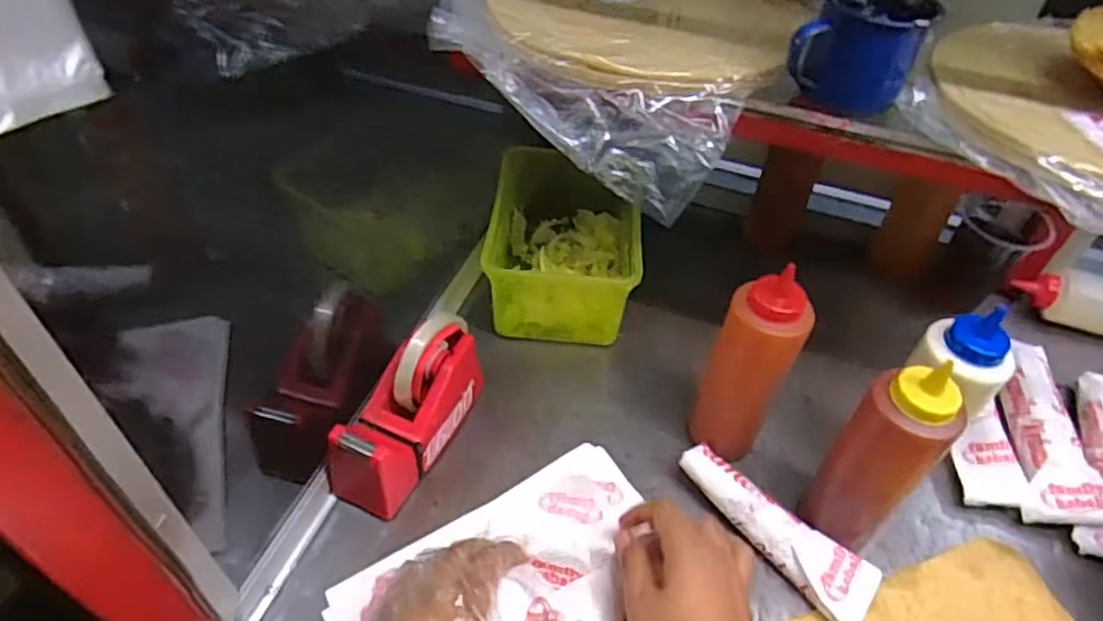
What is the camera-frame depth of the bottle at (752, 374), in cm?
54.4
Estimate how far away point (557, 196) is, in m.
0.667
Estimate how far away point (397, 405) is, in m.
0.530
